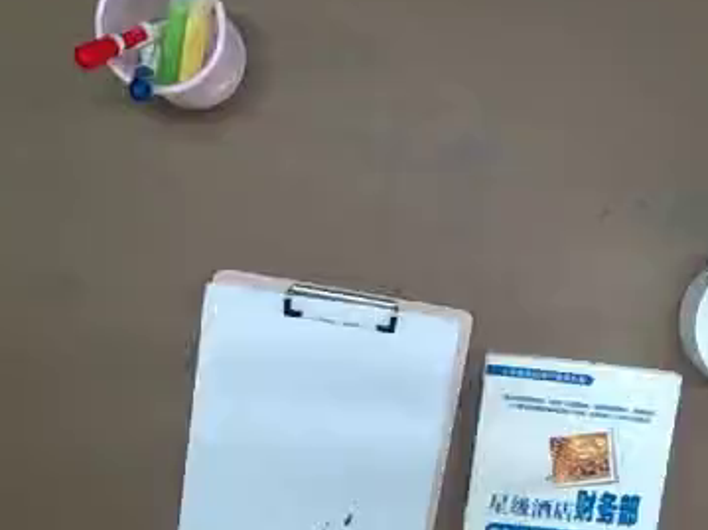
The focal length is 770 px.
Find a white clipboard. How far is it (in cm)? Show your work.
Pixel: (324, 397)
Edges: (191, 438), (440, 479)
Span in the image = sqrt((440 - 191)^2 + (479 - 438)^2) = 252 px
Actual span: about 21.9 cm
Distance from the camera = focal length * actual span / span in the image = 770 * 21.9 / 252 = 66.9 cm
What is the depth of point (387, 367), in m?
0.653
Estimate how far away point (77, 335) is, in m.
0.649
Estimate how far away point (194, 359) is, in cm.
65.5
